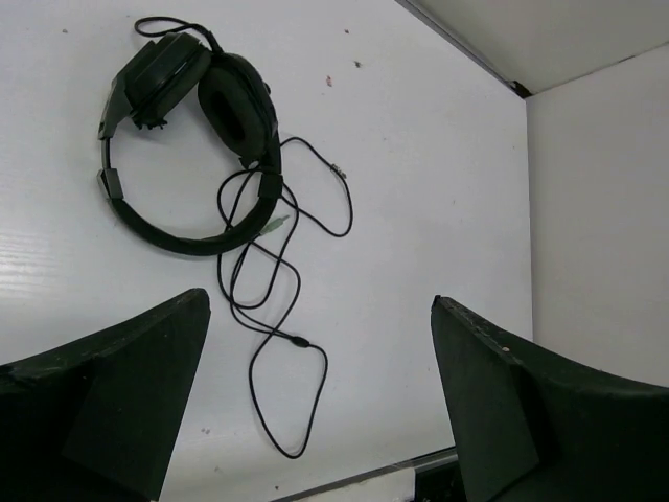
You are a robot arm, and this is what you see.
With the camera turning rightward, would whatever is at the centre of the current view leave the shot earlier or later than the headphones?
later
To measure how far the earcup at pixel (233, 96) is from the gripper, holding the tape's zero end at the gripper, which way would the tape run as seen from the camera, right or left?
left
Looking at a transparency of this image from its reverse side, is the earcup to the left or right?
right
